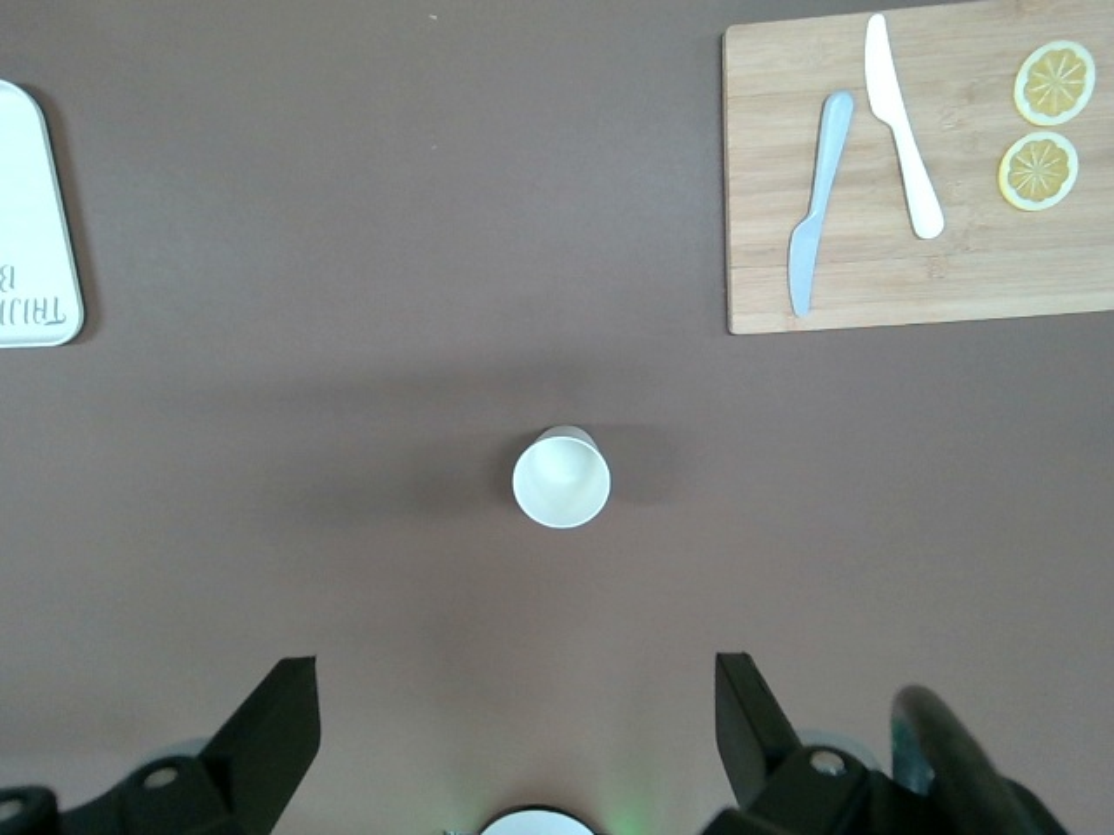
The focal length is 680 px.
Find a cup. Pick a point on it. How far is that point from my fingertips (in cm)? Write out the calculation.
Where the fingertips would meet: at (516, 665), depth ~ 16.4 cm
Cup: at (563, 477), depth ~ 56.9 cm
Forward = object depth - fingertip depth = 56.9 - 16.4 = 40.5 cm
Right of the fingertips ~ 1.2 cm
Down from the fingertips ~ -1.2 cm
Total distance = sqrt(forward**2 + right**2 + down**2) = sqrt(40.5**2 + 1.2**2 + (-1.2)**2) = 40.5 cm
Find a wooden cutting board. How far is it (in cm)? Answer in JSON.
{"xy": [1003, 261], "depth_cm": 54.4}
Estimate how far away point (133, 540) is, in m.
0.649
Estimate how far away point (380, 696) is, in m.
0.672
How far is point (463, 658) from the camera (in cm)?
65.9
